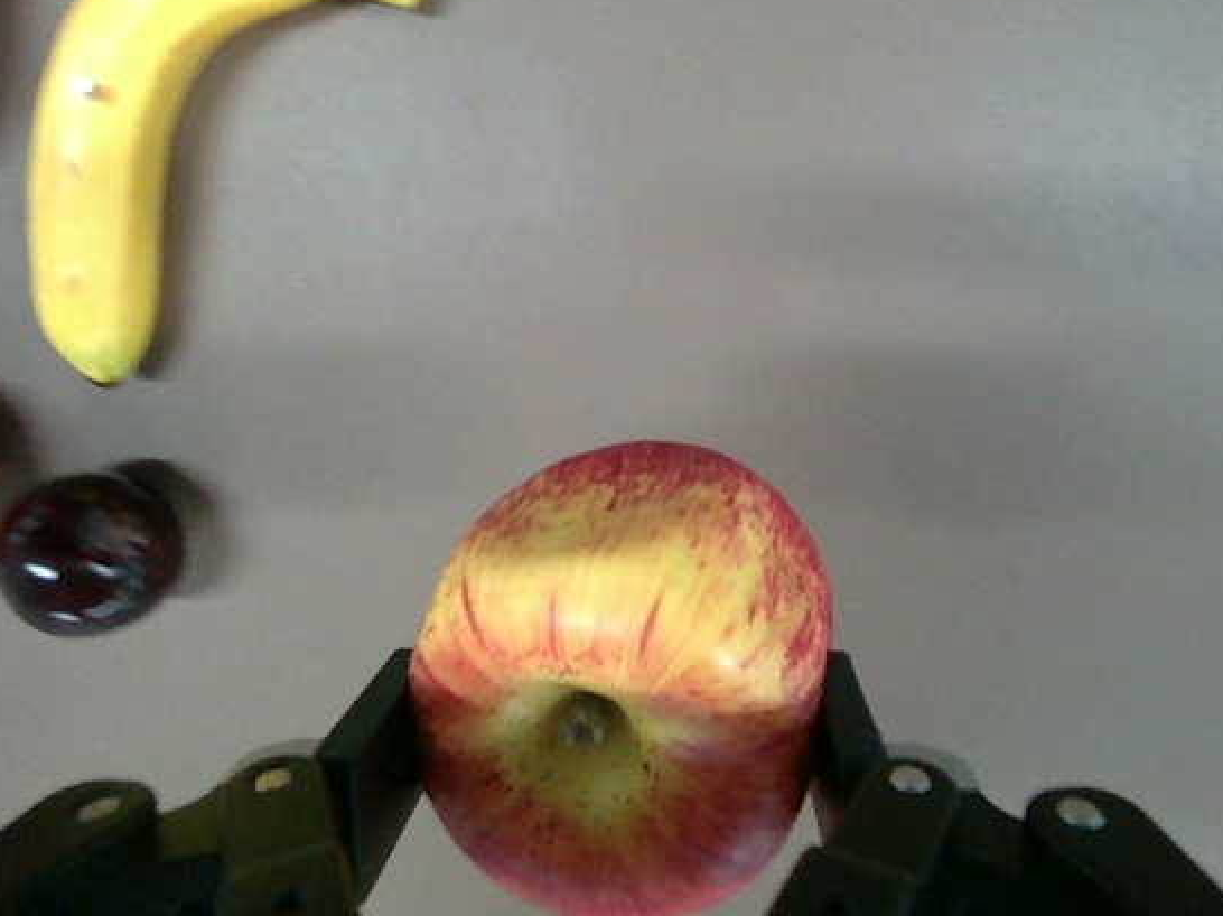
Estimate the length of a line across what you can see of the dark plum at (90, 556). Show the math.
True size ~ 5.8 cm
Edge pixels: (74, 475), (105, 631)
Size in pixels = sqrt((105 - 74)**2 + (631 - 475)**2) = 159 px
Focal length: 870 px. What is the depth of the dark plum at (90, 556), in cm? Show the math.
Depth = focal length * true size / size in pixels = 870 * 5.8 / 159 = 31.7 cm
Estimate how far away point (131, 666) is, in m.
0.368
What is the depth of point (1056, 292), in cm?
33.5
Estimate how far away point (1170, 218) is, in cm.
32.9
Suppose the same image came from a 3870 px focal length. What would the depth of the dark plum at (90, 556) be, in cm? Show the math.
Depth = focal length * true size / size in pixels = 3870 * 5.8 / 159 = 141.2 cm
